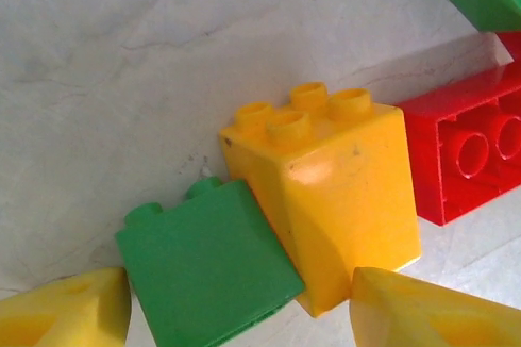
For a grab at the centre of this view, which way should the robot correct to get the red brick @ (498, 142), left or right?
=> right
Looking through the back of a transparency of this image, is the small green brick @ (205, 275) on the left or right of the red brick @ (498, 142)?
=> right
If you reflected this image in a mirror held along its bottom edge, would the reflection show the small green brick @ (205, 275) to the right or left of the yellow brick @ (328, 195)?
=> left
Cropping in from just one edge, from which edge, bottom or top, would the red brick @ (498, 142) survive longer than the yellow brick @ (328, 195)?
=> bottom
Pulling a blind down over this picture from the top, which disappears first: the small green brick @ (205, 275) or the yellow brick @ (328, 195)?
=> the yellow brick
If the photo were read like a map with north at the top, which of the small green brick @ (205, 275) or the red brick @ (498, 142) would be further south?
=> the small green brick
